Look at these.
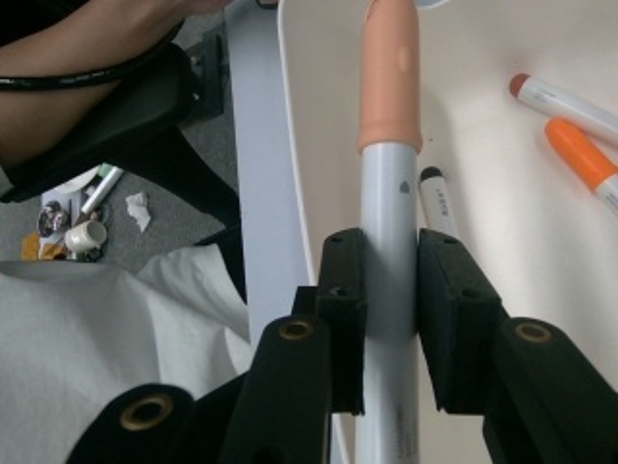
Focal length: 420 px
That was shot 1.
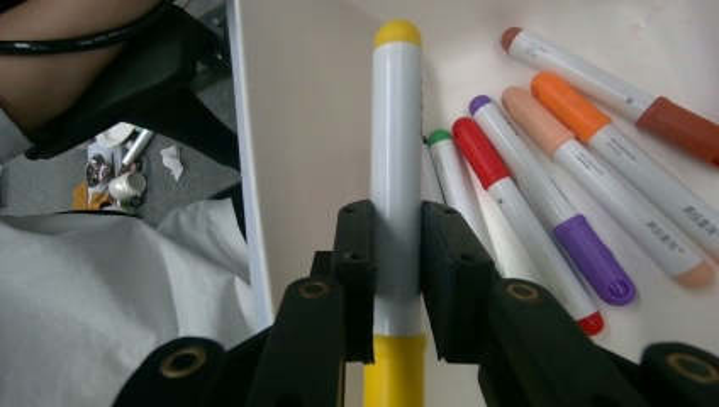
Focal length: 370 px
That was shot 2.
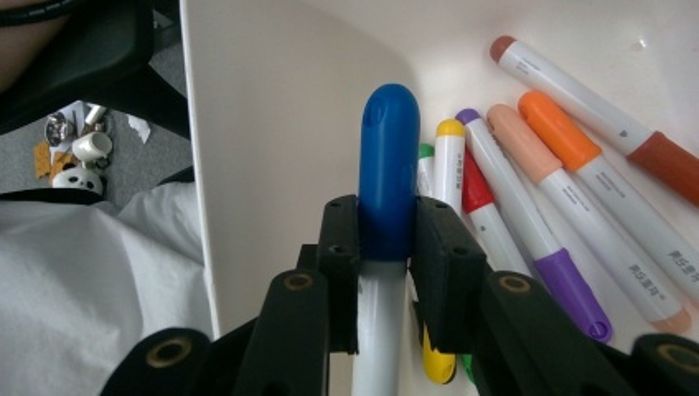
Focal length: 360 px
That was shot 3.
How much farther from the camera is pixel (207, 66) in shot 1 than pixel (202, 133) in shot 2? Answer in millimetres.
915
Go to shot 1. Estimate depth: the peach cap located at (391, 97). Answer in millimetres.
103
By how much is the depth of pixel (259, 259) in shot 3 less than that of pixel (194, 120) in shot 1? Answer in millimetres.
1260
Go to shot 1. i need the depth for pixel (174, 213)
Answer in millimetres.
1341
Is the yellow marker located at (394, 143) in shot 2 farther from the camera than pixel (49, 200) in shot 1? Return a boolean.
false
